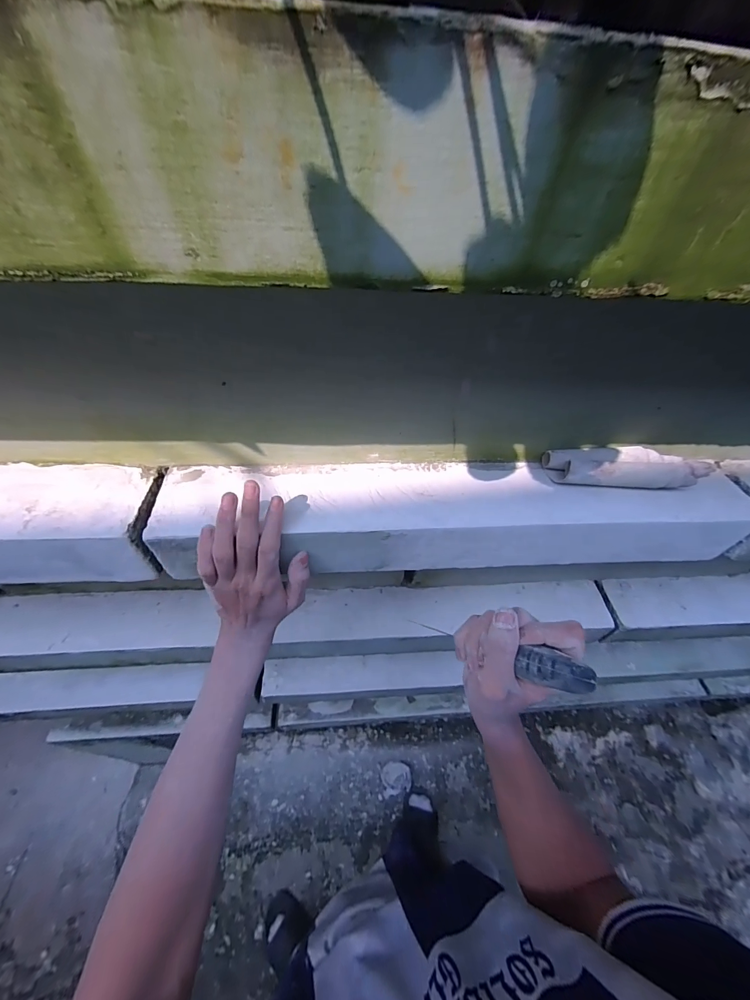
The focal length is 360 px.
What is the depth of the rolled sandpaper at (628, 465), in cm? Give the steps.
Edge pixels: (542, 468), (716, 468)
Real size: about 18.2 cm
Size in pixels = 716 - 542 = 174 px
Depth = focal length * real size / size in pixels = 360 * 18.2 / 174 = 37.7 cm
